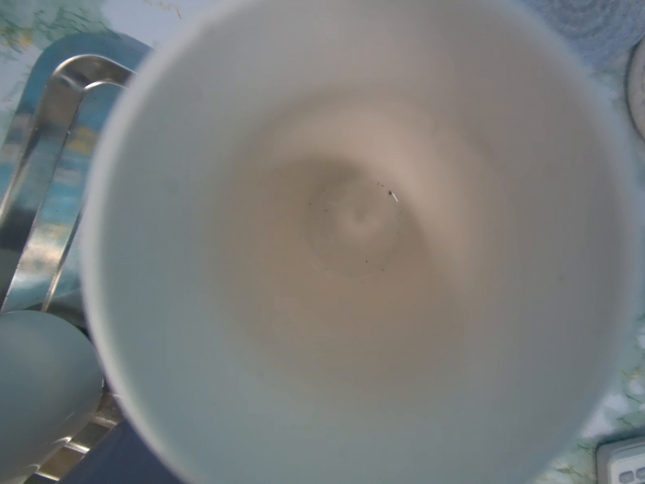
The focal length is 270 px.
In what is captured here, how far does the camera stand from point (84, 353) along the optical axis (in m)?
0.178

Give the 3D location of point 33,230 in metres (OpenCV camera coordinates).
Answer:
(-0.179, -0.007, 0.182)

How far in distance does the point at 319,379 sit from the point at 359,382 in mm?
10

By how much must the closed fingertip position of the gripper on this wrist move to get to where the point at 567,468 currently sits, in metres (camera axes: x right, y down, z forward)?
(0.193, 0.124, 0.115)

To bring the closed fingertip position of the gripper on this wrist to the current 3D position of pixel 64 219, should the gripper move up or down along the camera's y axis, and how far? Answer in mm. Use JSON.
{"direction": "up", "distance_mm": 62}

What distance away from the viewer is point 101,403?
192 millimetres

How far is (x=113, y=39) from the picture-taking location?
0.578 feet

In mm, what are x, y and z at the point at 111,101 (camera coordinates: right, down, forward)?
(-131, -82, 177)

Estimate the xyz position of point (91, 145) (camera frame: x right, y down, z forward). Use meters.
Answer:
(-0.144, -0.056, 0.179)

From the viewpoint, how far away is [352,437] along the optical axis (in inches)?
2.34

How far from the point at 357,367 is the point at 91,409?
19.7 cm

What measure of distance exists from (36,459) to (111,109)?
182 millimetres

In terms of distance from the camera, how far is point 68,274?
185 mm

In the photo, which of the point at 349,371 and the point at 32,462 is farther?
the point at 32,462

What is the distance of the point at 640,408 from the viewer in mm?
209

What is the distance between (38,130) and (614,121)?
1.291 feet

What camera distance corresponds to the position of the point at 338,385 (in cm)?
6.9

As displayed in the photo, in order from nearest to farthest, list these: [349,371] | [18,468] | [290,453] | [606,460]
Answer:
[290,453] < [349,371] < [18,468] < [606,460]

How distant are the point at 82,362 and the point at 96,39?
0.182 metres

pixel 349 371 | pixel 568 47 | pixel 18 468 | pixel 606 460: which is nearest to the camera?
pixel 349 371

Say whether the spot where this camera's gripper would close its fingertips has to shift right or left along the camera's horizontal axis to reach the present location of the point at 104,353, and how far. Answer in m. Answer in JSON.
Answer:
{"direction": "left", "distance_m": 0.041}

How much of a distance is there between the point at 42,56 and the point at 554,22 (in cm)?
32.4

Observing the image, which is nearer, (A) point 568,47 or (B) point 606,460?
(A) point 568,47

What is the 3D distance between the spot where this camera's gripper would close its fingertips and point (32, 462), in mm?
169

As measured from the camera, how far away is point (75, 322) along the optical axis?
18.8 cm

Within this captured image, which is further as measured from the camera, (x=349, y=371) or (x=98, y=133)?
(x=98, y=133)

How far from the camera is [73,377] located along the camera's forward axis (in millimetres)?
166
